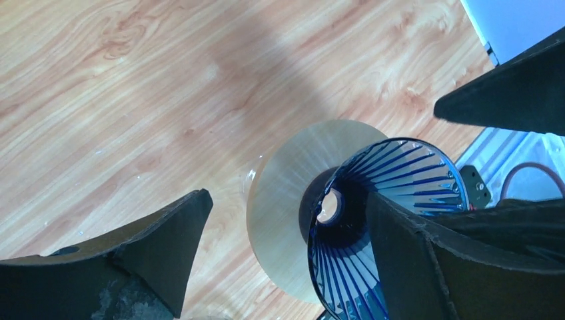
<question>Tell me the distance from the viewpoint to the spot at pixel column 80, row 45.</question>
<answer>25.3 centimeters</answer>
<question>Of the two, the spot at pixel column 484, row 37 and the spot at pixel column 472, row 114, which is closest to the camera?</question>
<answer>the spot at pixel column 472, row 114</answer>
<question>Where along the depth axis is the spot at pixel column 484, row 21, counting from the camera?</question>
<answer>44.5 centimeters</answer>
